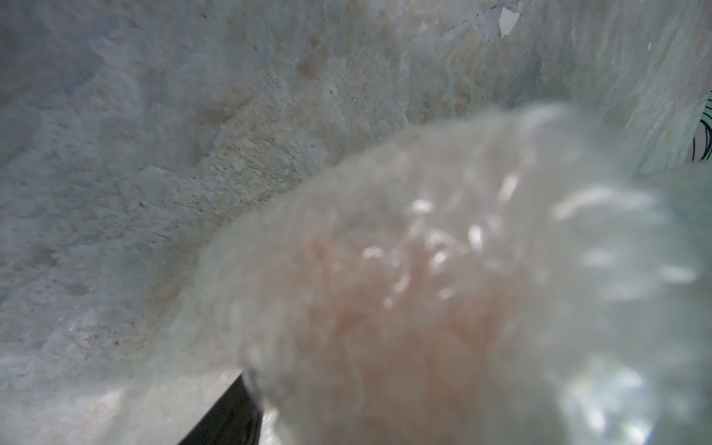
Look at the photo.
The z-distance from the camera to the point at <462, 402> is 74 mm.
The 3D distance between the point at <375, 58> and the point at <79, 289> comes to 151 mm.
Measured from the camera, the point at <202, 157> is 99 mm away.
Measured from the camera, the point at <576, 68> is 206 mm away.
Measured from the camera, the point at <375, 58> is 122 mm away.
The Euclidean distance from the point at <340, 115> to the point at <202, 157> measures 63 mm.
